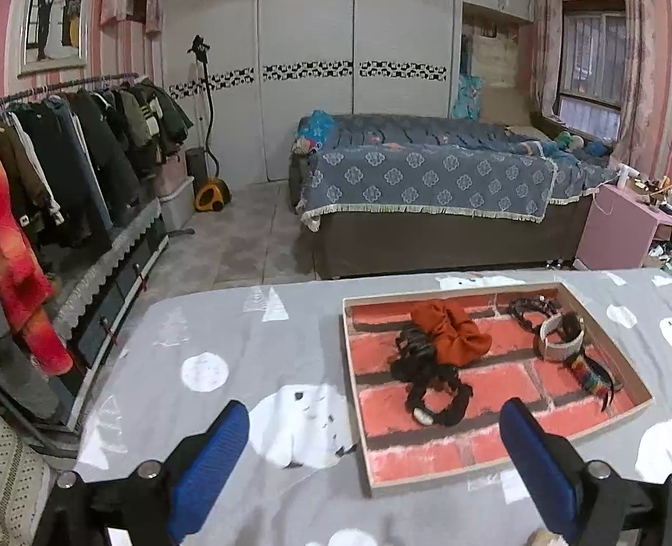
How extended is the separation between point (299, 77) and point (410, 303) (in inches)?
126.17

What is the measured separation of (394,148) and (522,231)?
86.1 centimetres

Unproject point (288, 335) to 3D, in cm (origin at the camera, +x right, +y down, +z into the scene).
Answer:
(-5.9, 7.6, 40.1)

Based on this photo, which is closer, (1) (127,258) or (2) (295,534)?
(2) (295,534)

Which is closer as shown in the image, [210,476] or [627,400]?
[210,476]

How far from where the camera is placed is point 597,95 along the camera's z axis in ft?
6.91

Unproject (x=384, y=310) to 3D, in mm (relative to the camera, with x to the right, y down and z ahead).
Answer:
(62, 48, 419)

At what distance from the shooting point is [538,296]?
1.344ft

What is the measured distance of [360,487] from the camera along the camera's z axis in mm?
238

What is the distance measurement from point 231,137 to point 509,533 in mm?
3581

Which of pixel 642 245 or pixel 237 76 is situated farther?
pixel 237 76

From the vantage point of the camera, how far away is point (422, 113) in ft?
10.29

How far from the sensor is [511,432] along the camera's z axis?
0.09 m

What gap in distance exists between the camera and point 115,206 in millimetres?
1464

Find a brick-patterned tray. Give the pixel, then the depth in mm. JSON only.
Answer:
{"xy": [443, 448], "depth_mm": 261}

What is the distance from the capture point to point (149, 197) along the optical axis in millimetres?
2196

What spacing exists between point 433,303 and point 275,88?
3.25m

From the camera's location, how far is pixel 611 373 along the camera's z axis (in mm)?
294
